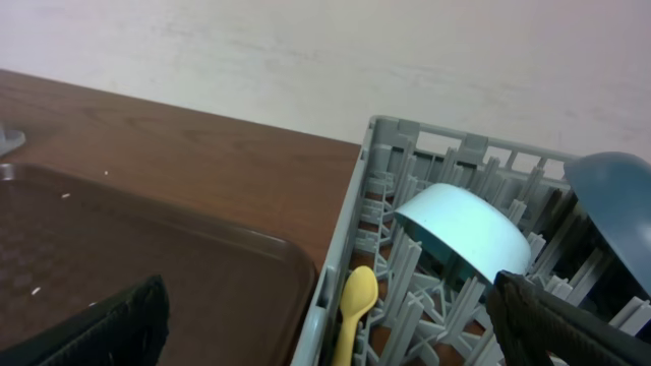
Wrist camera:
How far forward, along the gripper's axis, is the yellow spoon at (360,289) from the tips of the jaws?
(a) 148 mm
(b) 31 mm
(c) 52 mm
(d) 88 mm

a

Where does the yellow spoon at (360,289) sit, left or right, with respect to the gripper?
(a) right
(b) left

a

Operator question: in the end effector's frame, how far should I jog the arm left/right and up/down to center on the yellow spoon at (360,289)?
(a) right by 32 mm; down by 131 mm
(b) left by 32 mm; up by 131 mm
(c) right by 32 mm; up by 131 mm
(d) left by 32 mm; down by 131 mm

a

